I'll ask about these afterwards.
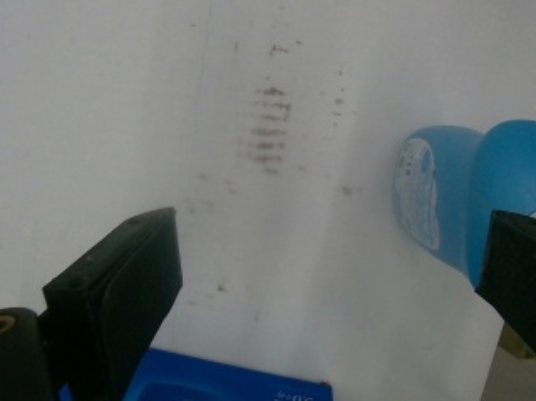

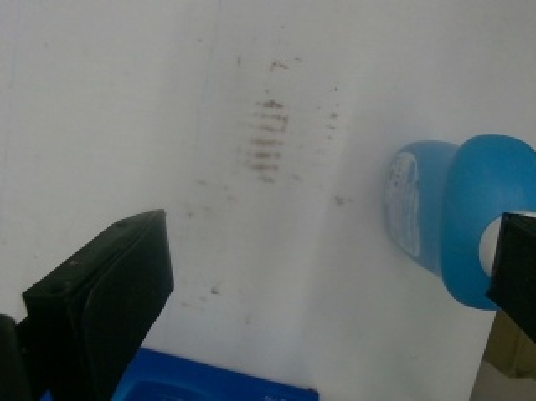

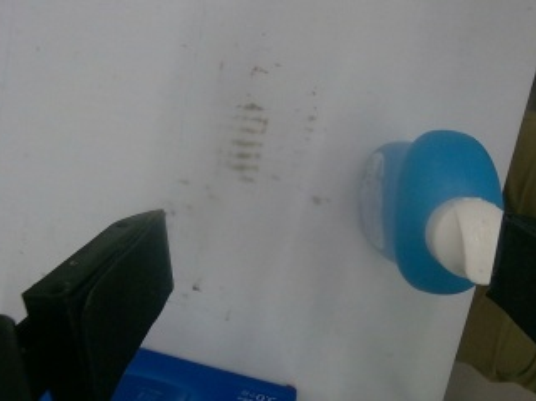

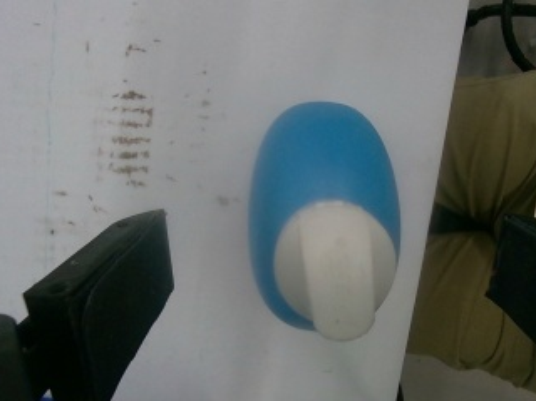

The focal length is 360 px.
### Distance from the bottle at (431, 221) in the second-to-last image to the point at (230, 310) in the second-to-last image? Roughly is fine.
The distance is about 25 cm.

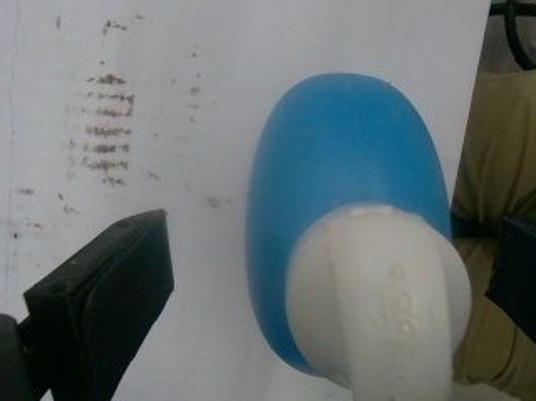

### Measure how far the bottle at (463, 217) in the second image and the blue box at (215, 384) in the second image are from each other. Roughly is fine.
Straight line: 27 cm.

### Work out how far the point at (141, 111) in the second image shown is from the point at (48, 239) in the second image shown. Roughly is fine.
They're about 16 cm apart.

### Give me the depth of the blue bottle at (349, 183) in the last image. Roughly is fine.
Roughly 8 cm from the viewpoint.

